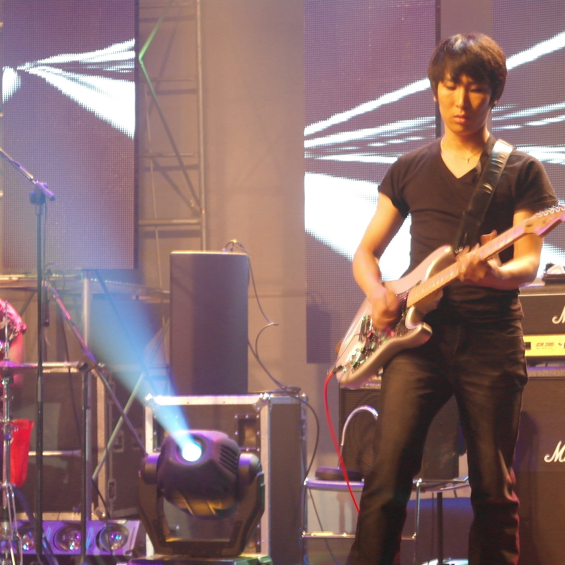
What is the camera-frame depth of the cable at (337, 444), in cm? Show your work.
Opposite edges: (332, 367), (356, 513)
Real size parallel to the image plane: about 38.5 cm
Size in pixels = sqrt((356 - 332)^2 + (513 - 367)^2) = 148 px
Focal length: about 2250 px
Depth = focal length * real size / size in pixels = 2250 * 38.5 / 148 = 585.3 cm
